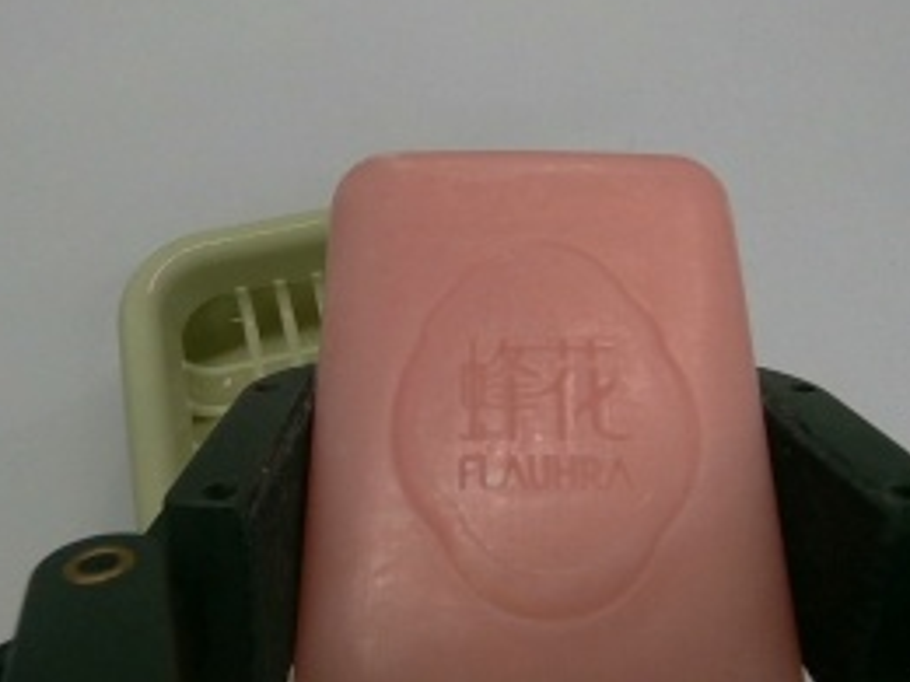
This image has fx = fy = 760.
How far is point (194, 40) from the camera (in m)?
0.24
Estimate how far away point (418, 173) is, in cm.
9.1
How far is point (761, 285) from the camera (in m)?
0.21
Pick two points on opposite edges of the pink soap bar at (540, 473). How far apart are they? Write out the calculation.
True span ≈ 4.8 cm
Opposite edges: (313, 473), (768, 473)
Span in the image = 768 - 313 = 455 px
